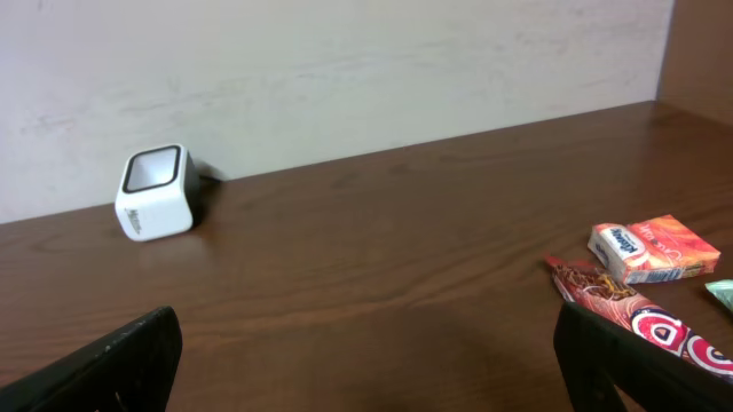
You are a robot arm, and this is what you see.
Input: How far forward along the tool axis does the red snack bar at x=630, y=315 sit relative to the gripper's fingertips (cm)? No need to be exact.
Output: 13 centimetres or so.
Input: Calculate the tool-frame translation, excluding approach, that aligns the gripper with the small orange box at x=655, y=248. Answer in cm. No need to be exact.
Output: Move the gripper 24 centimetres right and 9 centimetres down.
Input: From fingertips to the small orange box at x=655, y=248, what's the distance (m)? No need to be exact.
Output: The gap is 0.32 metres.
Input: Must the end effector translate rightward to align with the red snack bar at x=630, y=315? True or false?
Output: true
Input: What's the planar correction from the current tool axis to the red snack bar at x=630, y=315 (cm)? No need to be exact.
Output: In the gripper frame, pointing the fingers straight at the red snack bar at x=630, y=315 calls for a shift of 19 centimetres right and 11 centimetres down.
